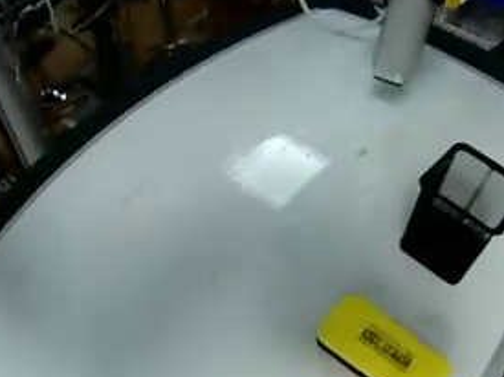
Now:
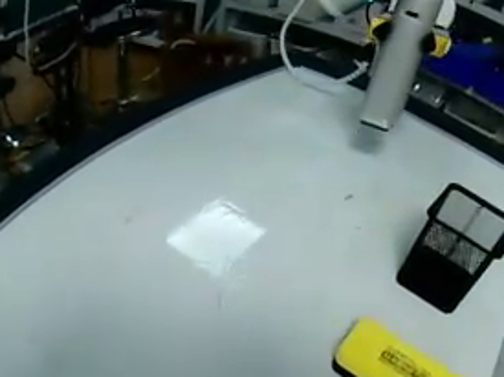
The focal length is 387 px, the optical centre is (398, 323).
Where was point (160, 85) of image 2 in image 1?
[208, 26]
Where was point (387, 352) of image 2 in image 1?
[369, 331]
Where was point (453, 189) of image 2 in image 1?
[460, 150]
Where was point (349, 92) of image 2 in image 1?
[377, 36]
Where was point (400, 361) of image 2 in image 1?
[382, 341]
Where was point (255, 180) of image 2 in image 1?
[265, 138]
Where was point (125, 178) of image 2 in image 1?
[138, 147]
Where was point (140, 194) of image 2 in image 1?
[151, 163]
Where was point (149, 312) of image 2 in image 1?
[152, 283]
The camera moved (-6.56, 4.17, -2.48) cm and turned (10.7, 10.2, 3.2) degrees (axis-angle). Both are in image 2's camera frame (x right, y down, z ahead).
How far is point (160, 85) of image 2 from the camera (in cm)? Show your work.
In image 1: (208, 26)
Lens distortion: too large to triangulate
Depth by eye ≈ 157.6 cm
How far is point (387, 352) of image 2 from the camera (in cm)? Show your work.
In image 1: (369, 331)
Lens distortion: small
Corrected for the turn = (369, 331) rotated by (-10.7, -10.2, -3.2) degrees = (299, 410)
Shift in x = 299 - 387 = -88 px
Pixels from centre = 299 - 398 = -99 px
Depth = (focal length * move right - pixels from centre * move ahead) / shift = (387 * (-6.56) - (-99) * (-2.48)) / (-88) = (-2538.72 - 245.52) / (-88) = -2784.24 / (-88) = 31.6 cm
